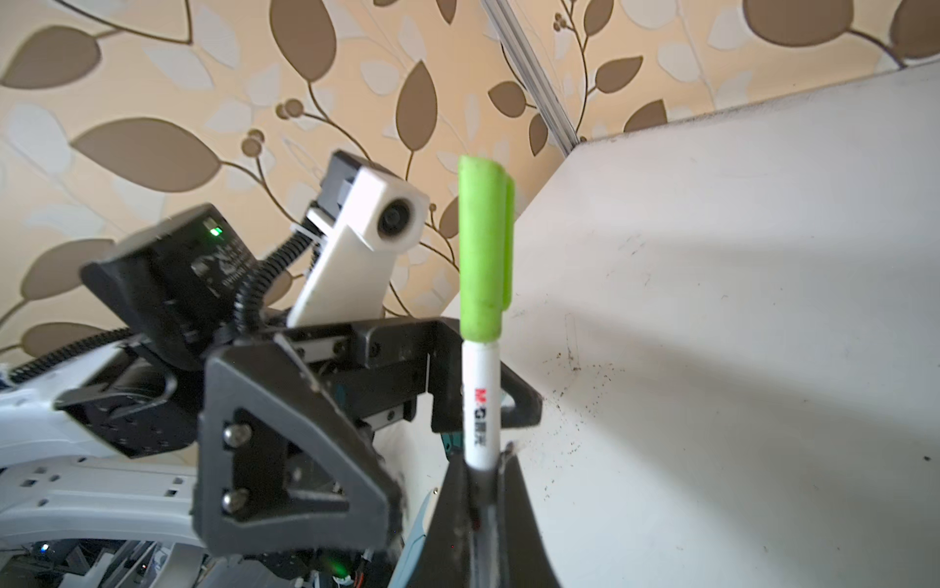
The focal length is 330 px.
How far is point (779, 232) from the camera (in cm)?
32.4
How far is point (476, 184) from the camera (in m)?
0.074
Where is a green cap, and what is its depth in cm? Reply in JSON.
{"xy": [487, 188], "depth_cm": 7.4}
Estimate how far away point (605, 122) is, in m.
0.704
